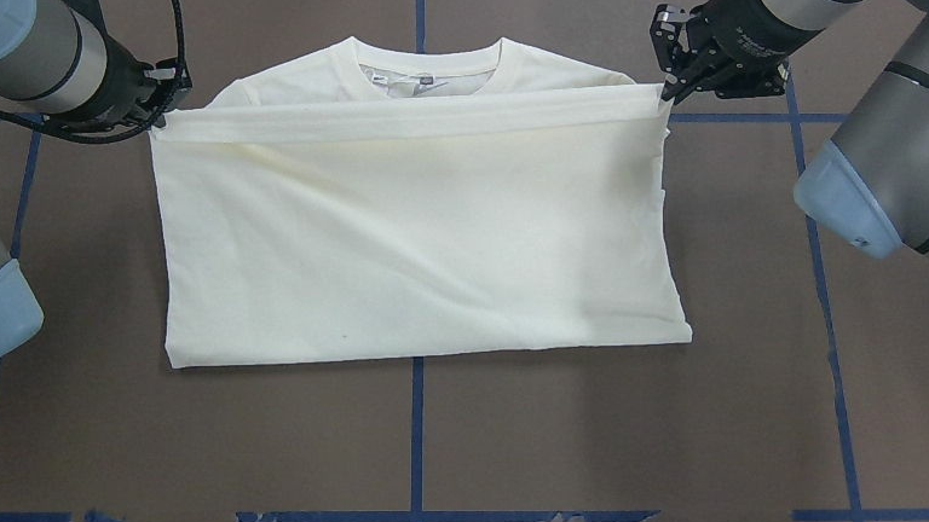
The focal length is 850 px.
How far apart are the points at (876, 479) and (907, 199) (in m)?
0.369
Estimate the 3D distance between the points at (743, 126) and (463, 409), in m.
0.422
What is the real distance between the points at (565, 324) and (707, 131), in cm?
27.1
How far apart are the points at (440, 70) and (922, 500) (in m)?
0.620
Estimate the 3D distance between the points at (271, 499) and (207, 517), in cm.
5.9
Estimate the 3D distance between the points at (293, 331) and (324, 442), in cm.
10.7
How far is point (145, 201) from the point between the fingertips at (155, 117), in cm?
11.2
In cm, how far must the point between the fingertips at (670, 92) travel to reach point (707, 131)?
13.3
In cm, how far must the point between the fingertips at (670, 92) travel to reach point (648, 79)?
14.0
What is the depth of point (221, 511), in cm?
75.7
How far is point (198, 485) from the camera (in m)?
0.764
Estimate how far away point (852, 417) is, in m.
0.791
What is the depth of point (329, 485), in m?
0.764
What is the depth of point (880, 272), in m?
0.844
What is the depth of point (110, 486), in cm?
76.3
